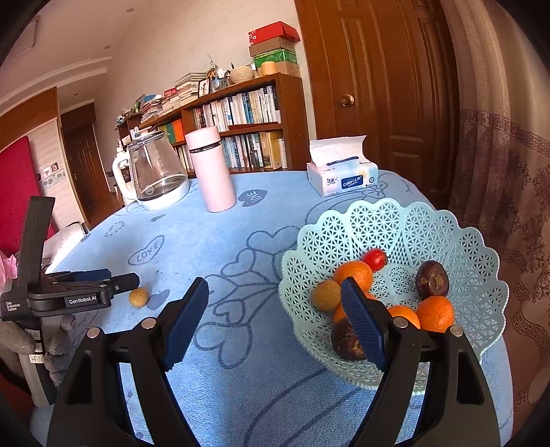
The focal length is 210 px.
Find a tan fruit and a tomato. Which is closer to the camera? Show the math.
Tan fruit: pixel (326, 295), depth ≈ 16.4 cm
Tomato: pixel (375, 258), depth ≈ 20.1 cm
Depths: 16.4 < 20.1
Answer: tan fruit
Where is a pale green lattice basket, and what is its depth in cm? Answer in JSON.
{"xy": [395, 223], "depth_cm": 22.7}
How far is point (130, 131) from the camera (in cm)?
198.1
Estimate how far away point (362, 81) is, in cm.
82.0
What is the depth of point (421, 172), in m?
0.875
